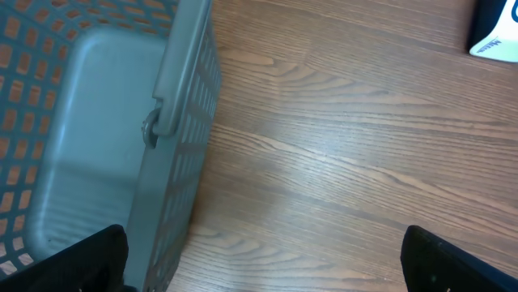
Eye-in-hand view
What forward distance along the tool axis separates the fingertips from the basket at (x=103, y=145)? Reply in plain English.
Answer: Moving straight along its axis, the tool tip reaches the level of the basket at (x=103, y=145) after 301 millimetres.
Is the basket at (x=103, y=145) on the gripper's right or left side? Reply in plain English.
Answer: The lateral correction needed for the basket at (x=103, y=145) is to the left.
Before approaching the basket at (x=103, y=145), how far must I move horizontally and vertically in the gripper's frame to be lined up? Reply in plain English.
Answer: Aligning the claw with the basket at (x=103, y=145) in the tool frame takes 249 millimetres to the left and 108 millimetres down.
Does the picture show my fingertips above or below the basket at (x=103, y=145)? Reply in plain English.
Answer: The fingertips appear below the basket at (x=103, y=145) in the picture.
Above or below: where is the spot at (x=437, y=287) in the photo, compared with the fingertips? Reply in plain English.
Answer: The spot at (x=437, y=287) appears below the fingertips in the photo.
